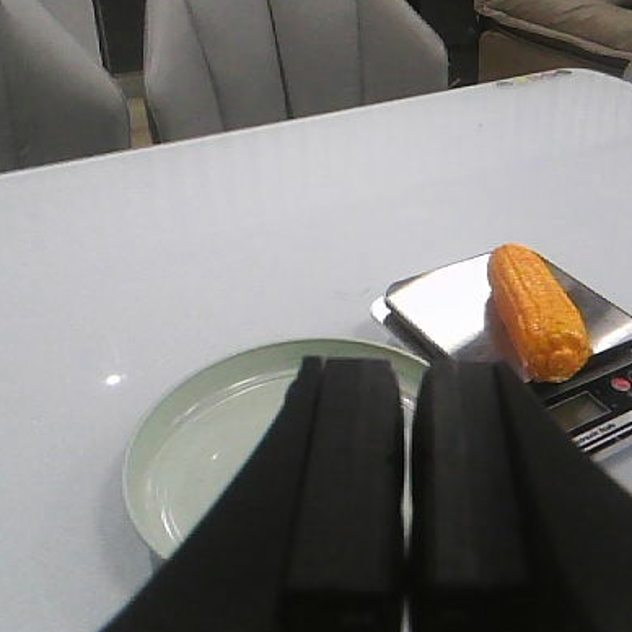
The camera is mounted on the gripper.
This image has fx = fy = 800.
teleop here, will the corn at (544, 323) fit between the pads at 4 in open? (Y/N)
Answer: Y
